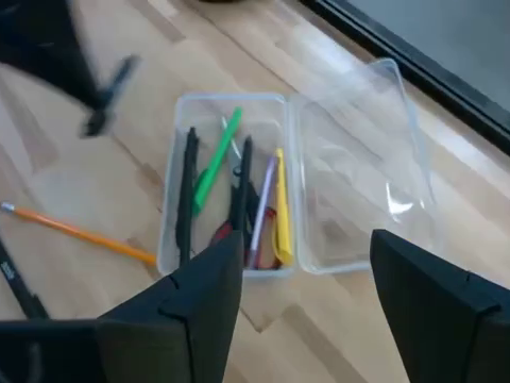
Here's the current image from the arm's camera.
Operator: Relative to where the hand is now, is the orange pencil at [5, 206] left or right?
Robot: Left
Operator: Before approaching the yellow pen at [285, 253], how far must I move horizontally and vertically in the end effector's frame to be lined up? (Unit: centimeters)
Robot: 0.8 centimeters left, 11.3 centimeters down
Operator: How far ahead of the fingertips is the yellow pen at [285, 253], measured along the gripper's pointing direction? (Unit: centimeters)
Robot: ~18.9 centimeters
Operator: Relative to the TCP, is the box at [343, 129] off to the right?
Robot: Yep
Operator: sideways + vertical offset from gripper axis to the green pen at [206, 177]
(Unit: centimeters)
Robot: 9.2 centimeters left, 6.1 centimeters down
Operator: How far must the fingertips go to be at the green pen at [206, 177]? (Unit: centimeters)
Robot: ~28.2 centimeters
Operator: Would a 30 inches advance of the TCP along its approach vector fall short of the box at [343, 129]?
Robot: Nope
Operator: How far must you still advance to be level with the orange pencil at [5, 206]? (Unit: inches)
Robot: ~8.9 inches
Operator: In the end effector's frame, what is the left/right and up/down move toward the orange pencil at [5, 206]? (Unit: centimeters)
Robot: 29.3 centimeters left, 8.2 centimeters down
